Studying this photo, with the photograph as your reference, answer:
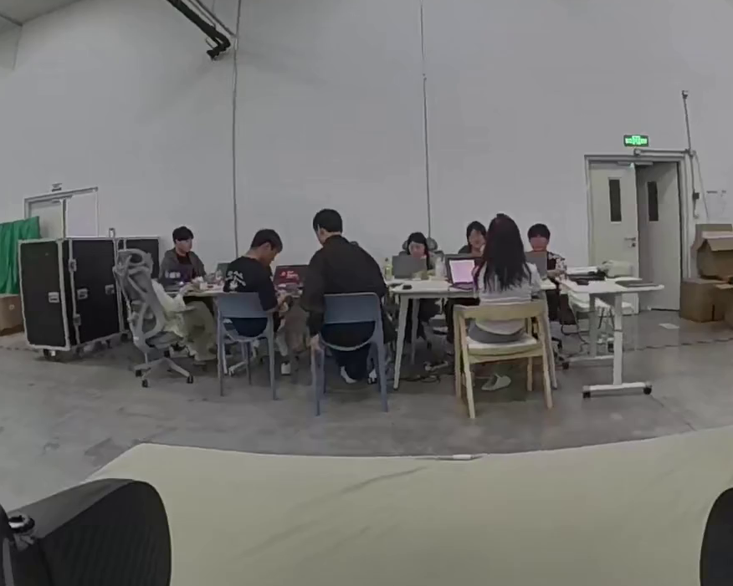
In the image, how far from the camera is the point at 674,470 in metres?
1.014

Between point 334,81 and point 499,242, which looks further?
point 334,81

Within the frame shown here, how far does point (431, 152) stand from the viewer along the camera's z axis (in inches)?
229.19

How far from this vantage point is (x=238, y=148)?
20.312ft

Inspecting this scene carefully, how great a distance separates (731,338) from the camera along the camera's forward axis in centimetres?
401.2

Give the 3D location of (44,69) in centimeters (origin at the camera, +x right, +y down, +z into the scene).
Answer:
(-575.0, -366.0, 653.9)

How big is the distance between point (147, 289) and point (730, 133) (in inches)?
293.73

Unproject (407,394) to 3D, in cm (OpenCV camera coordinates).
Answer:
(29.6, 75.5, 348.8)

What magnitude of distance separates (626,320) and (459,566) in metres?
5.746

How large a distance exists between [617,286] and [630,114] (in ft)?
12.653

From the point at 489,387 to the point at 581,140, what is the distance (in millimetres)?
3867

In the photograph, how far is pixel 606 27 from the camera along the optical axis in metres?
5.257

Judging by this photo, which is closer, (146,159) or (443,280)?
(443,280)

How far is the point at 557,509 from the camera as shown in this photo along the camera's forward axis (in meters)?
0.970

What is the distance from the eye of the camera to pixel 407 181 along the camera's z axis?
5.908 meters

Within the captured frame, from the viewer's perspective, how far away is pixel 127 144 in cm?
643.6

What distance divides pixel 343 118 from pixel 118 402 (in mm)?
4336

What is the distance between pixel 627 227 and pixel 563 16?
3.079 metres

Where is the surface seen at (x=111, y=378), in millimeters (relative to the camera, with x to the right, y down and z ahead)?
(-2413, 818, 4099)

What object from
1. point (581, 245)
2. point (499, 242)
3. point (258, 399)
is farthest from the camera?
point (581, 245)

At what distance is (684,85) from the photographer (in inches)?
204.14

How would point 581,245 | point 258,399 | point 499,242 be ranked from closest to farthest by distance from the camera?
1. point 499,242
2. point 258,399
3. point 581,245

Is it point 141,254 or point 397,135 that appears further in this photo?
point 397,135
